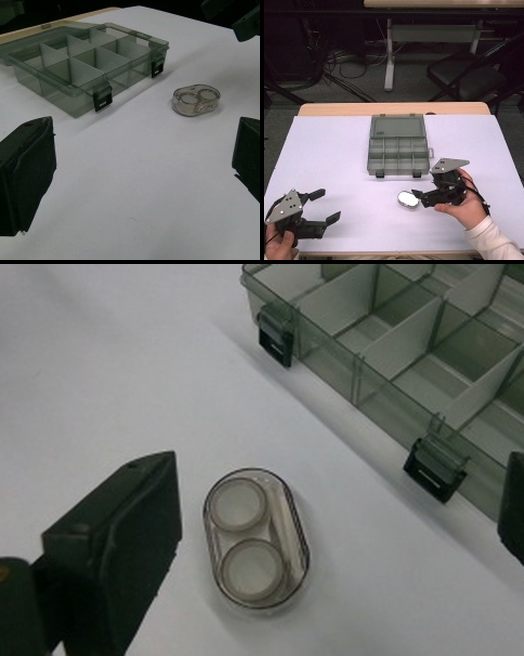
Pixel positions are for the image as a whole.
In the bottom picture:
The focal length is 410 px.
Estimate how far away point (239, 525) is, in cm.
17.8
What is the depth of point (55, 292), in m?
0.294
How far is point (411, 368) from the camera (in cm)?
24.5
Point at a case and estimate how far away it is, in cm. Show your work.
Position in the image: (256, 536)
Opposite edges: (246, 470), (268, 609)
Apparent size = sqrt((268 - 246)**2 + (609 - 470)**2) = 141 px
Real size ~ 6.2 cm
Depth = focal length * real size / apparent size = 410 * 6.2 / 141 = 18.0 cm
